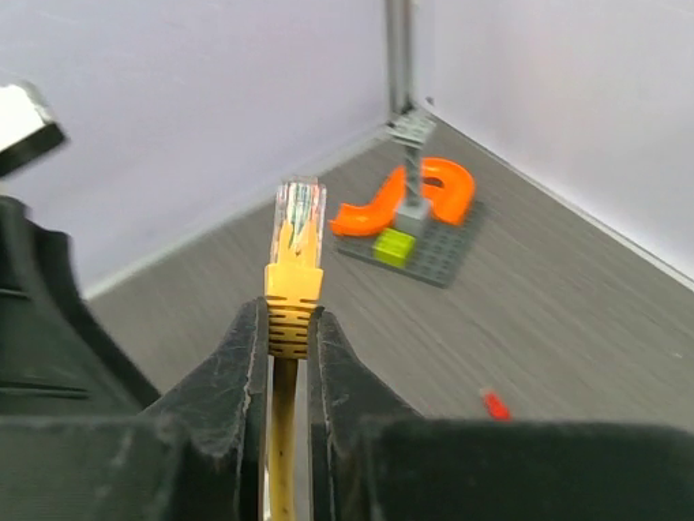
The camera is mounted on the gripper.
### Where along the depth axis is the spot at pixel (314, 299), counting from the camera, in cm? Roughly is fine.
Roughly 14 cm.

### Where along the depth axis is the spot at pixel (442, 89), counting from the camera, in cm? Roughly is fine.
Roughly 79 cm.

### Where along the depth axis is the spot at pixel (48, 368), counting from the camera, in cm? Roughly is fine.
Roughly 24 cm.

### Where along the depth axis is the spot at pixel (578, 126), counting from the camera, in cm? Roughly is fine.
Roughly 63 cm.

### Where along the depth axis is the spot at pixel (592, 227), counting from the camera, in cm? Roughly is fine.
Roughly 66 cm.

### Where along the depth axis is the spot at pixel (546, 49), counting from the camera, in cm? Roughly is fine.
Roughly 61 cm.

